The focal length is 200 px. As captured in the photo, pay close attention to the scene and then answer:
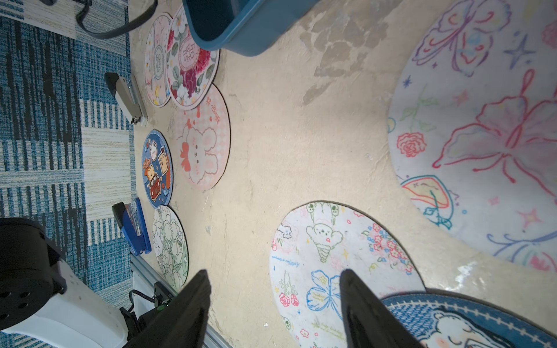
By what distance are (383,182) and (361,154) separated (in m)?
0.031

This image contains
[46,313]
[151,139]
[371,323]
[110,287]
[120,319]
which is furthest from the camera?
[110,287]

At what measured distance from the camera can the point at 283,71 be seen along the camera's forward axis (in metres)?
0.233

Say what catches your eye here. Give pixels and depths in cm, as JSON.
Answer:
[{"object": "blue butterfly", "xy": [331, 293], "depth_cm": 21.3}]

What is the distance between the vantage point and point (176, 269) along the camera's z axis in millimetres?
445

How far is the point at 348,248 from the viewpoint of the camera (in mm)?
198

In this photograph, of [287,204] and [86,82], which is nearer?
[287,204]

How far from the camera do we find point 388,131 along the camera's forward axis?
169 mm

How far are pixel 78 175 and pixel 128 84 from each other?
278 mm

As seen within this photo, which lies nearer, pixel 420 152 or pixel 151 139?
pixel 420 152

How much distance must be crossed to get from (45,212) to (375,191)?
2.541ft

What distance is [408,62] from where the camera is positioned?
15.8 centimetres

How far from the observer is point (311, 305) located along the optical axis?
0.229 m

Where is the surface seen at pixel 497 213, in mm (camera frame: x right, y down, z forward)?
(151, 25, 132)

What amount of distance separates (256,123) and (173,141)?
0.244m

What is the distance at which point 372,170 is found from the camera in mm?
180

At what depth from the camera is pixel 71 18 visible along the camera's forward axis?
515 mm

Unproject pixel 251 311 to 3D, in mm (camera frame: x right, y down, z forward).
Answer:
(-36, 196, 298)
